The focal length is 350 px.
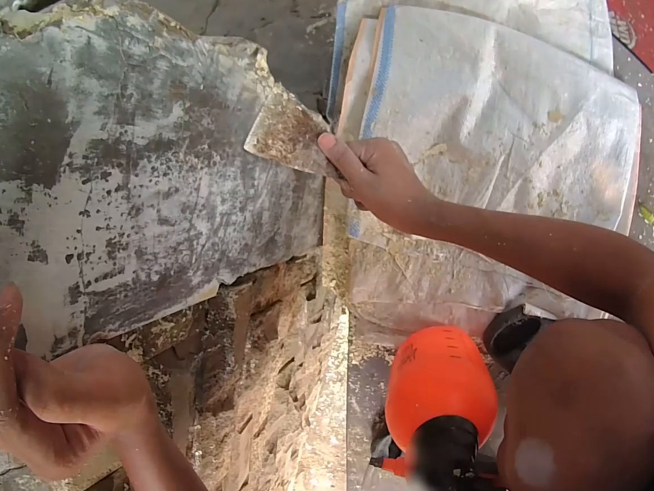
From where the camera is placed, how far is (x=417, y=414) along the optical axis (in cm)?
32.9

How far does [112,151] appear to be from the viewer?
0.155m

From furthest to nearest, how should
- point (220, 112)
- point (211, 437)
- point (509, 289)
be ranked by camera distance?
point (509, 289)
point (211, 437)
point (220, 112)

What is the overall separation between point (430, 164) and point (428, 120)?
6.5 cm

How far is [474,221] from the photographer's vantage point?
0.294m

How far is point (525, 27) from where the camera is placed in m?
0.412

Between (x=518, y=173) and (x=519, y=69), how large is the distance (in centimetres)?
15.6

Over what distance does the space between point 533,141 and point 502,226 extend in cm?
22.8

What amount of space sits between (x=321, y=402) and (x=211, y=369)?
1.024 m

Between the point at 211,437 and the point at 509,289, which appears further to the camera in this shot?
the point at 509,289

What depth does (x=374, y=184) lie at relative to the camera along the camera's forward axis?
328mm

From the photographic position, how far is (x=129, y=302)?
20.1cm

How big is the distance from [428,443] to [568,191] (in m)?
0.402

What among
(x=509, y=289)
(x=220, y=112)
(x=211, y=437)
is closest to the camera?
(x=220, y=112)

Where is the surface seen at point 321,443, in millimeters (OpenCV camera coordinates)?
(-42, 828, 1293)

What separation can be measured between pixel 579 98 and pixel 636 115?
121 mm

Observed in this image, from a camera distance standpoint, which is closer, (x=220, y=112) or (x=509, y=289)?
(x=220, y=112)

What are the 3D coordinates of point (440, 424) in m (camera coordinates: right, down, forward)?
(0.111, 0.183, 0.305)

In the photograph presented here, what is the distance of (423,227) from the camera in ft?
1.068

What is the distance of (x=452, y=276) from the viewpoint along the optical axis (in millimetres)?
516

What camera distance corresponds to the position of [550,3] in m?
0.390

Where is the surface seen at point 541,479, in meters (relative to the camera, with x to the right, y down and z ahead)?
(0.105, 0.120, 0.120)
